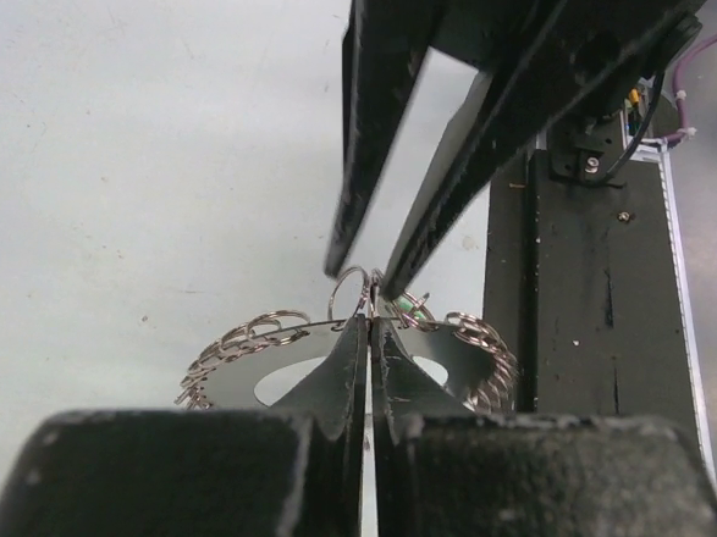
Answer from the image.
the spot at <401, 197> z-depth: 417 millimetres
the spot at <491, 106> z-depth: 103 millimetres
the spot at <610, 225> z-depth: 411 millimetres
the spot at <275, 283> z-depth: 371 millimetres
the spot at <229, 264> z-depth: 377 millimetres
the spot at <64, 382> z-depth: 331 millimetres
